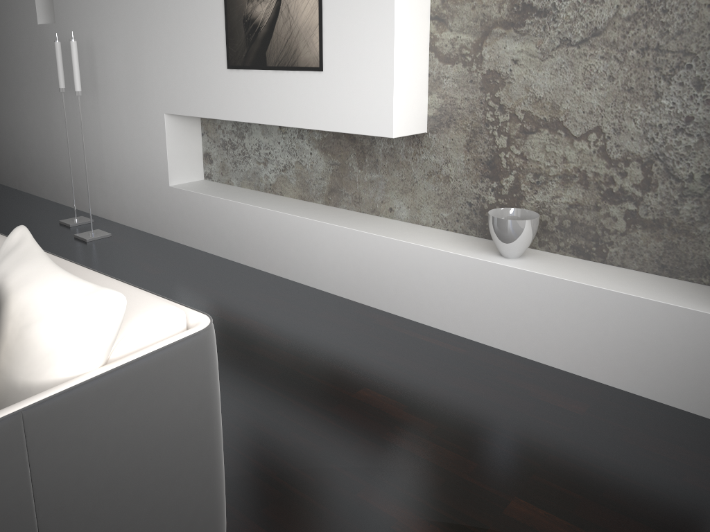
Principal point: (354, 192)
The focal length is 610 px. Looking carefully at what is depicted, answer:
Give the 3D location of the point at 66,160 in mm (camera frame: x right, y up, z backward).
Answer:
(-2371, 267, -5012)

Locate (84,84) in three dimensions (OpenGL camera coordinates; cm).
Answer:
(-203, 82, -460)

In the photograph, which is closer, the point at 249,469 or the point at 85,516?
the point at 85,516

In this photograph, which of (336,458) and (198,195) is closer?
(336,458)

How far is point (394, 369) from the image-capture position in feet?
8.14

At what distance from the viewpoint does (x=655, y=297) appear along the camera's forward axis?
2.22 m

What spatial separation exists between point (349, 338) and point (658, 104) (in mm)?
1605

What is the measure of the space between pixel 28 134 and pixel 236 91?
2.94 metres

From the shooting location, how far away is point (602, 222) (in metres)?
2.55

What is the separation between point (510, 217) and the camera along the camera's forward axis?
275 cm

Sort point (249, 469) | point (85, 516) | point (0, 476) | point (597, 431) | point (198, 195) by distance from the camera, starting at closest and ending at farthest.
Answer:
point (0, 476) → point (85, 516) → point (249, 469) → point (597, 431) → point (198, 195)

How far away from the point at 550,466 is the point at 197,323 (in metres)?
1.23

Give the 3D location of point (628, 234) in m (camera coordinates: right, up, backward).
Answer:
(1.12, -0.17, -2.49)

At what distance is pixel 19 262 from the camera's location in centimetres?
134

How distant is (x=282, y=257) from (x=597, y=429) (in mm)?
1913

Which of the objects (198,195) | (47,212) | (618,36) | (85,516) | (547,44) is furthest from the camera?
(47,212)

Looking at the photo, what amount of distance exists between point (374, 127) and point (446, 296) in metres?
0.85

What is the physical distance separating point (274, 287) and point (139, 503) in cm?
209

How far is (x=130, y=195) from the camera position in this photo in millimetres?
4449

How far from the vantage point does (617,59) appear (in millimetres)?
2403

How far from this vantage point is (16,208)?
199 inches

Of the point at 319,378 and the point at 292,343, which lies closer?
the point at 319,378

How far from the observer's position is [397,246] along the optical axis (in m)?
2.92
